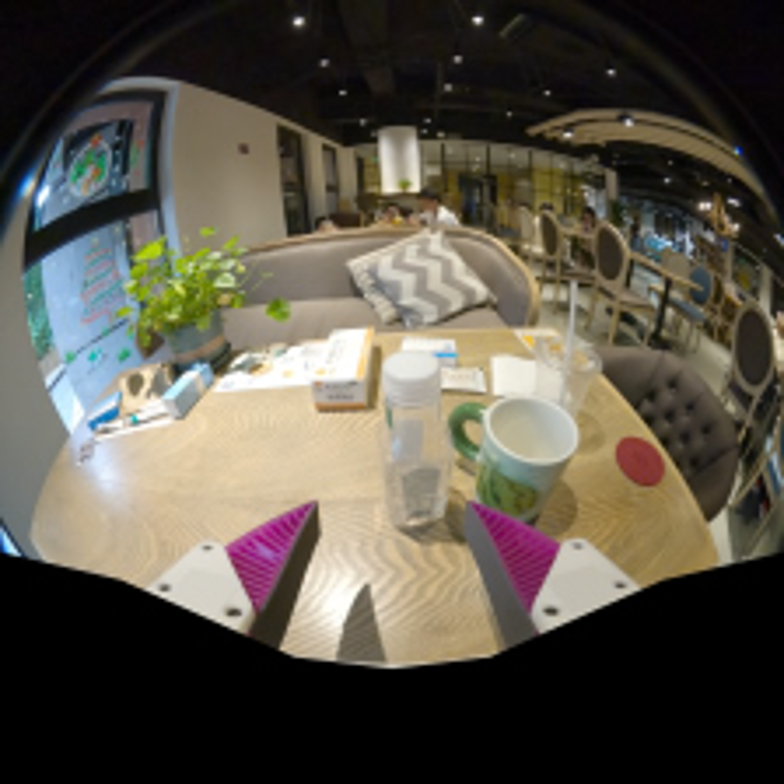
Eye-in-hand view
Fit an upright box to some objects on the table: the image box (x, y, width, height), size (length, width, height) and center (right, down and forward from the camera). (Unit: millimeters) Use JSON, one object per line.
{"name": "clear plastic bottle", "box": [382, 354, 70, 174], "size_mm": [49, 40, 162], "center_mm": [19, 54, 239]}

